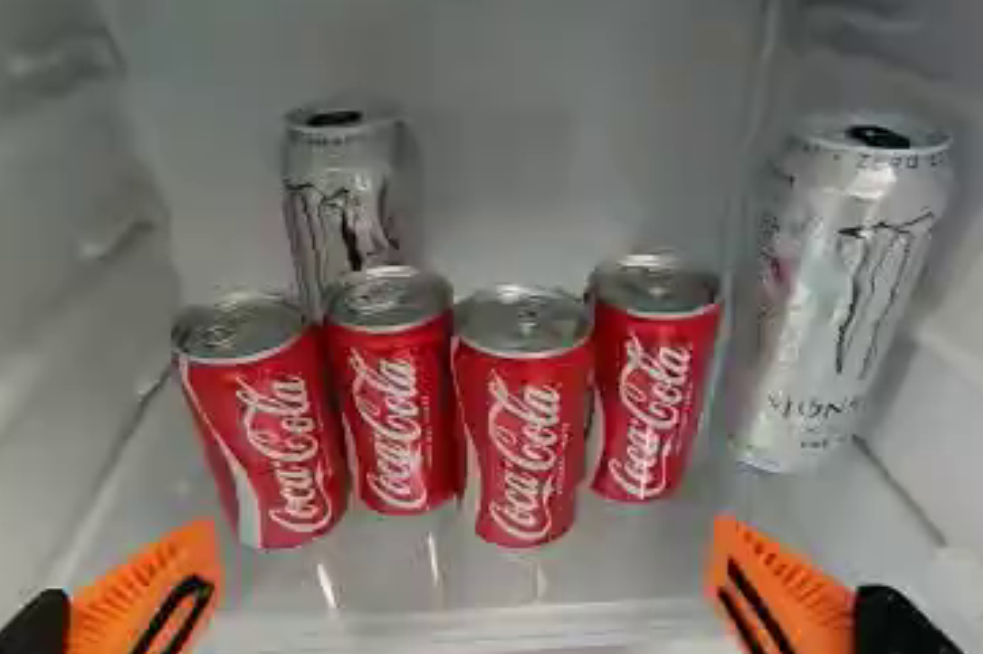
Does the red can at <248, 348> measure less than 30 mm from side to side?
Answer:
Nope.
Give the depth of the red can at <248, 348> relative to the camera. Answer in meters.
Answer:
0.236 m.
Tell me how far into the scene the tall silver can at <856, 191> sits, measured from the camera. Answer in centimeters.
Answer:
23.3 cm.
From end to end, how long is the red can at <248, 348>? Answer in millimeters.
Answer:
107 mm.
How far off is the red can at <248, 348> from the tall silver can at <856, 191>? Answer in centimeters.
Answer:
22.8 cm.
